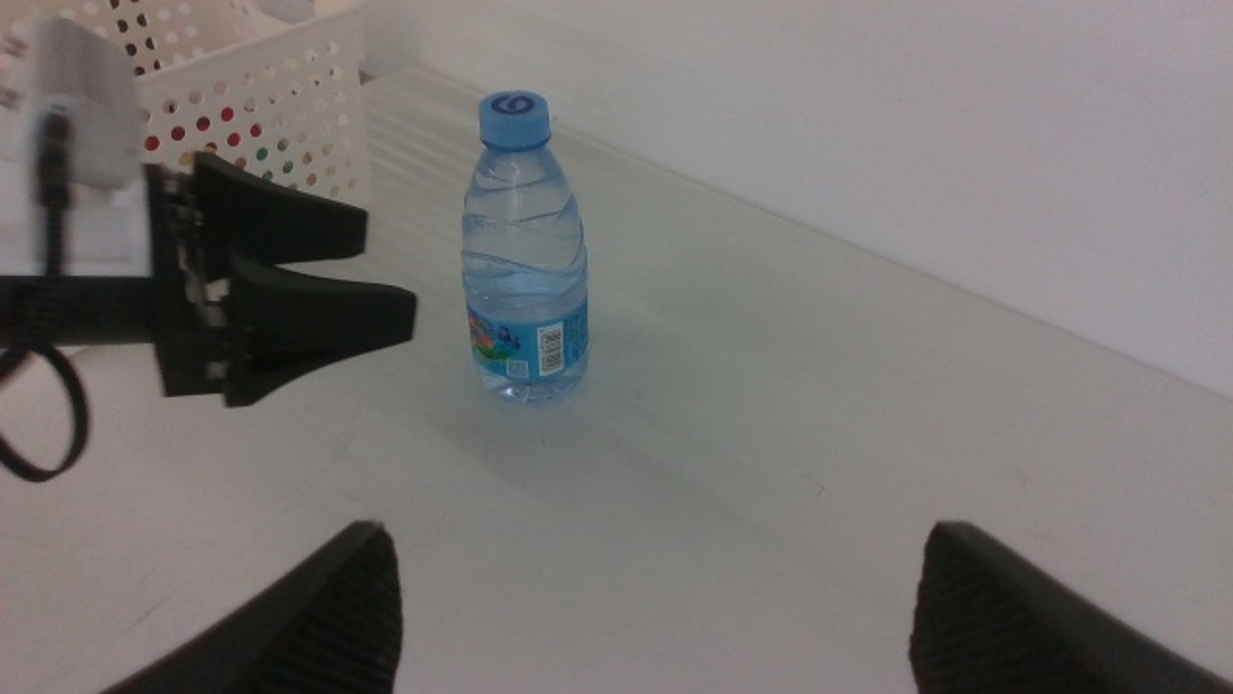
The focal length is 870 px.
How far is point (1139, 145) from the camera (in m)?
0.468
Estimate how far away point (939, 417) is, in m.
0.489
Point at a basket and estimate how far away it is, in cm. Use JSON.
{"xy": [245, 76], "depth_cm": 50.6}
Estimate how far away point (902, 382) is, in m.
0.512
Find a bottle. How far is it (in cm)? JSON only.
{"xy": [524, 243], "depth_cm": 41.2}
